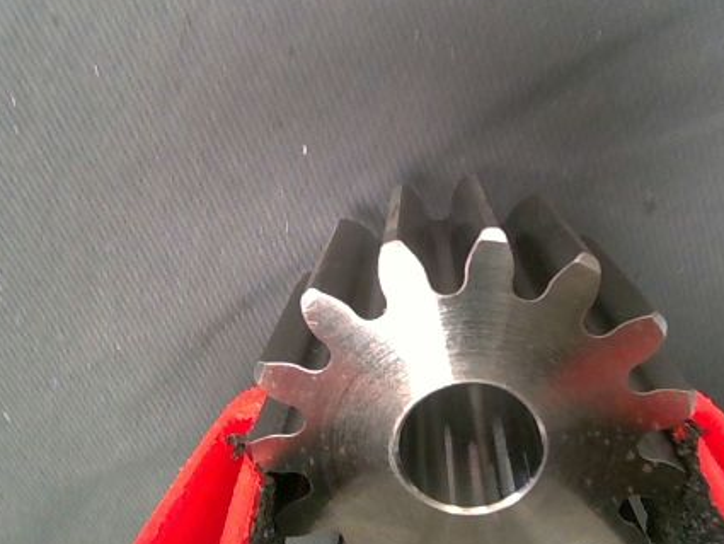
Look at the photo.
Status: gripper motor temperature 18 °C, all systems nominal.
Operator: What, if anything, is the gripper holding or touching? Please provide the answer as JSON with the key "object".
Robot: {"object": "metal gear"}
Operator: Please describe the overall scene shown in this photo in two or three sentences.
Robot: A shiny metal gear with a round central bore is seen from above, positioned between two red fingers at the lower part of the view. The background is a plain grey surface with a fine texture and a few small light specks.
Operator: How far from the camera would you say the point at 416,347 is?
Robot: about 69 mm
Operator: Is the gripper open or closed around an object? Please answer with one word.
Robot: Closed
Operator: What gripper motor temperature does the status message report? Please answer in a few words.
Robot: 18 °C
